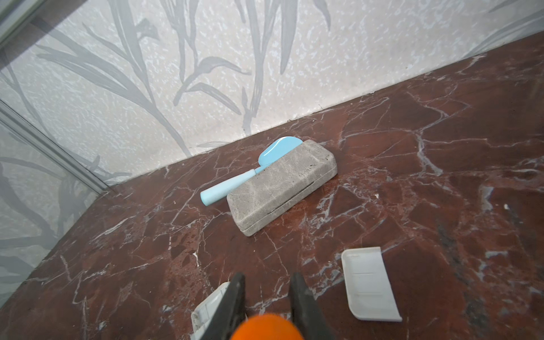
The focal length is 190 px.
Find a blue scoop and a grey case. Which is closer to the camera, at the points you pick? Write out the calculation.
Blue scoop: at (278, 149), depth ≈ 35.8 cm
Grey case: at (301, 171), depth ≈ 26.5 cm
Compare the depths: 26.5 < 35.8
Closer: grey case
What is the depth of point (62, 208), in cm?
60.3
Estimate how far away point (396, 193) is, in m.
0.226
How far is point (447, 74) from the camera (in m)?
0.330
